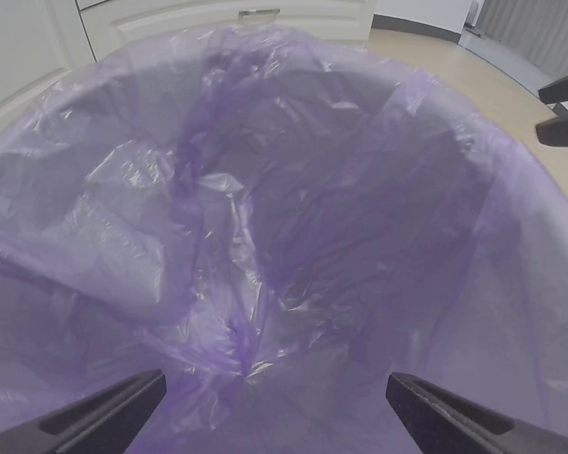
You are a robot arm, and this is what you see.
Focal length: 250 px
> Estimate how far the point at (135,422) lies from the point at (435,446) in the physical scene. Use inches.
My estimate is 3.9 in.
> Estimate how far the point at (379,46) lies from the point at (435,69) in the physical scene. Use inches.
My estimate is 11.0 in.
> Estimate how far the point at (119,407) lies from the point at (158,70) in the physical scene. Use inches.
My estimate is 5.4 in.
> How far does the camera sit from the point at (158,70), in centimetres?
9.9 cm or so.
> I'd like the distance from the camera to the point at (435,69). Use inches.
35.9 in.
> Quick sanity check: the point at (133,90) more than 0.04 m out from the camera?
Yes
